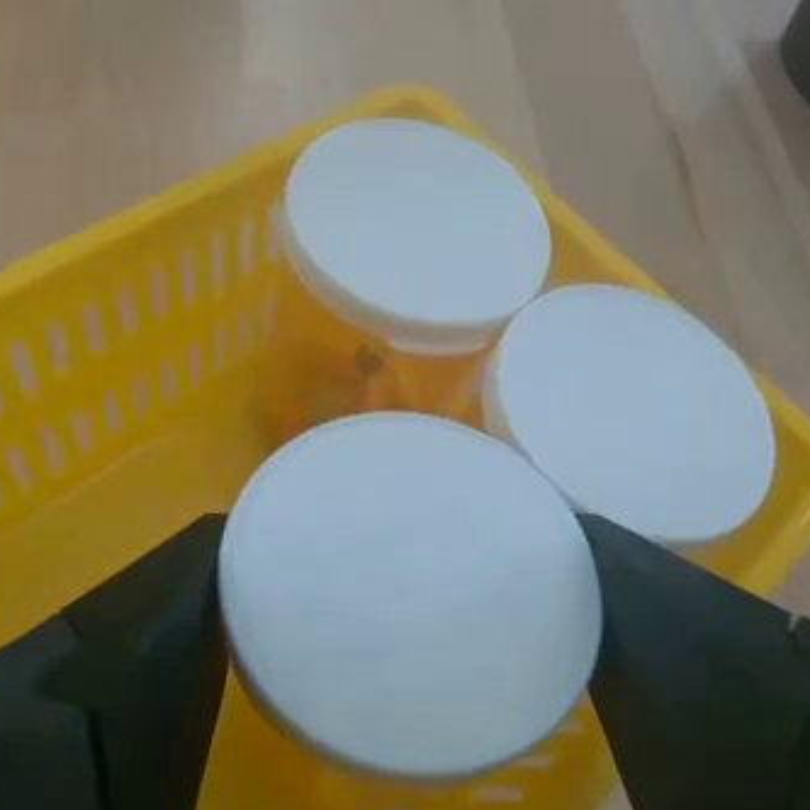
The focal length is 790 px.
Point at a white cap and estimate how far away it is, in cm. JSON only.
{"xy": [417, 227], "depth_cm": 12.9}
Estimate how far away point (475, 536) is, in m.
0.102
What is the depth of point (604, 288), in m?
0.131
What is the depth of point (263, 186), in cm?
14.5
